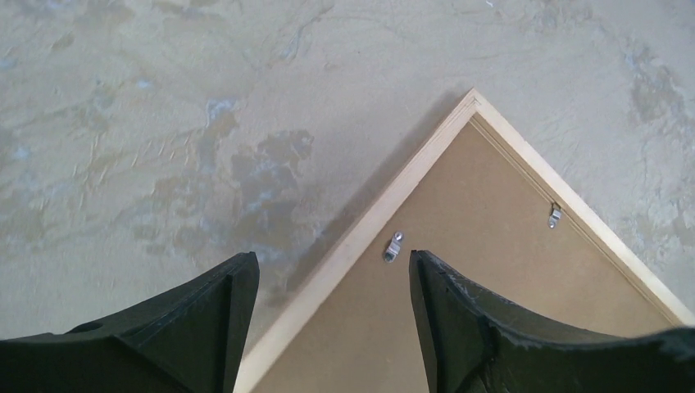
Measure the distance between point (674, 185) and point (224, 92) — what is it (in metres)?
0.428

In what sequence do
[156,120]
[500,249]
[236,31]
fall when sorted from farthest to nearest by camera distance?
[500,249]
[236,31]
[156,120]

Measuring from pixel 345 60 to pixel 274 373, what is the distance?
8.73 inches

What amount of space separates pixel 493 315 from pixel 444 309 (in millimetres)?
26

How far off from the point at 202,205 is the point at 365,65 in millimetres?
157

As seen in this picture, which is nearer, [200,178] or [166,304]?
[166,304]

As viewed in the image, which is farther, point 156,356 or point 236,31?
point 236,31

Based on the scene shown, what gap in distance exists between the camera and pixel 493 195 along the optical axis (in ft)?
0.917

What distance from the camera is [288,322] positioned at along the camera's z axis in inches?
8.14

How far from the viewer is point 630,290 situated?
0.301 m

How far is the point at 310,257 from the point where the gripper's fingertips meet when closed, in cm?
8.8

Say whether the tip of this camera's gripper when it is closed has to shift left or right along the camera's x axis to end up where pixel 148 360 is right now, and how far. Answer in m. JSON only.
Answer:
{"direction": "left", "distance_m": 0.033}

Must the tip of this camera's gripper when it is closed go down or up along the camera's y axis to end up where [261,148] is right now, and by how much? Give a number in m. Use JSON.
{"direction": "up", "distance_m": 0.059}

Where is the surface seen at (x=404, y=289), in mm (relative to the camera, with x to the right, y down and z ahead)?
(36, 63, 248)

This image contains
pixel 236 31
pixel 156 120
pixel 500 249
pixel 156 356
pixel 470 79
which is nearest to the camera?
pixel 156 356

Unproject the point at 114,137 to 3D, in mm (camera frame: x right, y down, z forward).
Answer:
(-144, -37, 211)

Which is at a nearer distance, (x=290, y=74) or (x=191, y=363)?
(x=191, y=363)

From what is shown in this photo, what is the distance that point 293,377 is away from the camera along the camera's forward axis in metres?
0.217

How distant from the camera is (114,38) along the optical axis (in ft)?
0.723

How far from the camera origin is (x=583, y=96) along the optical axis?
13.17 inches

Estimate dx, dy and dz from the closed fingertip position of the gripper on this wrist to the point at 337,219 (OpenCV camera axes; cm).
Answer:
(-0.3, -1.2, 9.4)

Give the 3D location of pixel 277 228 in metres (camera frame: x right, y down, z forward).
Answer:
(-0.049, 0.018, 0.230)

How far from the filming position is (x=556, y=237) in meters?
0.290

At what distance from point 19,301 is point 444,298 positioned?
8.64 inches

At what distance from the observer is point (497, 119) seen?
0.274m

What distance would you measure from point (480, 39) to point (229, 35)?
211 millimetres

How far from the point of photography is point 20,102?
200mm
